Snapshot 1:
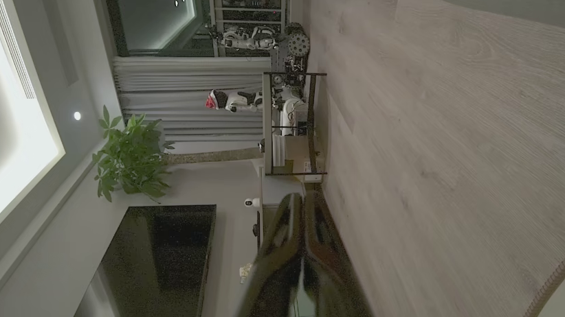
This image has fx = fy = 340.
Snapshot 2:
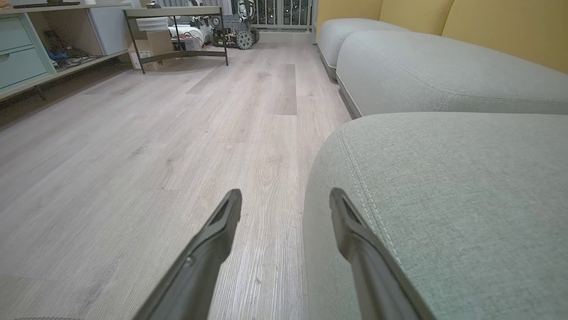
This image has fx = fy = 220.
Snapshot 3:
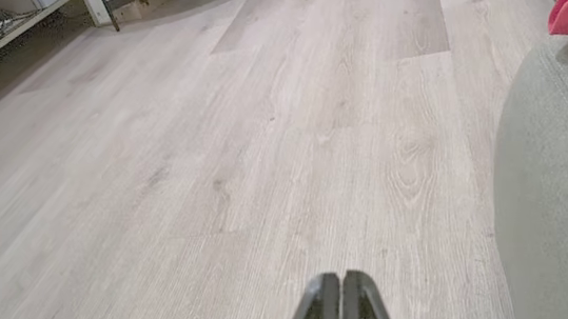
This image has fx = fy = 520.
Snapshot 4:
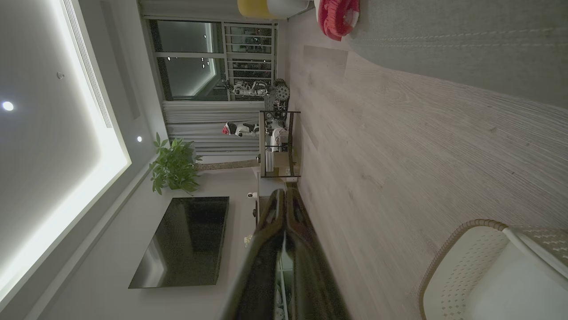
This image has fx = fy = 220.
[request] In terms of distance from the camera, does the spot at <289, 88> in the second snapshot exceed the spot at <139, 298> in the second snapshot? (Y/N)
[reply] Y.
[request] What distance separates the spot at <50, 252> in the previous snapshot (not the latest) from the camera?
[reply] About 1.04 m.
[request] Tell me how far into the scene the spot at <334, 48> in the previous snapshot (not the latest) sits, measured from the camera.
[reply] About 1.51 m.
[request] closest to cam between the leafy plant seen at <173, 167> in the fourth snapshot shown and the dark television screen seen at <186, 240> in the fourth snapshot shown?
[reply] The dark television screen.
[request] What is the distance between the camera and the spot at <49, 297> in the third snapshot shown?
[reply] About 0.92 m.
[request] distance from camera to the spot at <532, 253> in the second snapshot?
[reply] About 0.14 m.
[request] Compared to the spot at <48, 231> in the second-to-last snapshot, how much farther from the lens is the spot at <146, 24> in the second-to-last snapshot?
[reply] About 1.19 m.
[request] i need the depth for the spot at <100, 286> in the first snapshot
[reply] About 2.55 m.
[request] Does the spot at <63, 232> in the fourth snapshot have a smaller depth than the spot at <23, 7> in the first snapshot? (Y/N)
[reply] Y.
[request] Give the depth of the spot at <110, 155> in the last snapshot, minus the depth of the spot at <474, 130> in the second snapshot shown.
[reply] 2.97 m.
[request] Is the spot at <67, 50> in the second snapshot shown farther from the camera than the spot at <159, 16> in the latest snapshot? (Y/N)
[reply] N.
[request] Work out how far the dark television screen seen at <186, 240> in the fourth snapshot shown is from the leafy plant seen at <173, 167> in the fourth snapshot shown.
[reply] About 1.46 m.
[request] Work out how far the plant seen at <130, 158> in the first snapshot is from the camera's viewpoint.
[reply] About 3.63 m.
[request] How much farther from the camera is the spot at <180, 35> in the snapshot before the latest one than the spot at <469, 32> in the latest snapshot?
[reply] 1.85 m.
